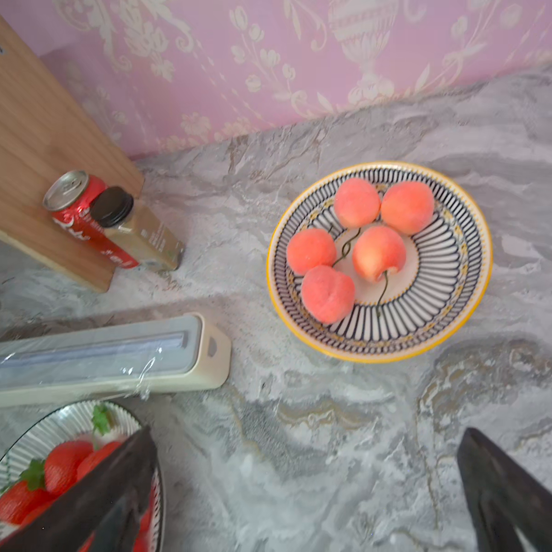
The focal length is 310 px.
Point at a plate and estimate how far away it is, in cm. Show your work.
Position in the image: (435, 292)
Edge pixels: (267, 267), (492, 256)
Size in the image = √((492 − 267)² + (267 − 256)²) = 225 px
Actual size ≈ 20.7 cm
Depth = focal length × actual size ÷ size in the image = 310 × 20.7 ÷ 225 = 28.5 cm
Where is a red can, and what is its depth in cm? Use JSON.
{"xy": [70, 196], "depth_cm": 33.0}
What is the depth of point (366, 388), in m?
0.274
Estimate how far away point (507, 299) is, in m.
0.277
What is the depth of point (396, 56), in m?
0.400
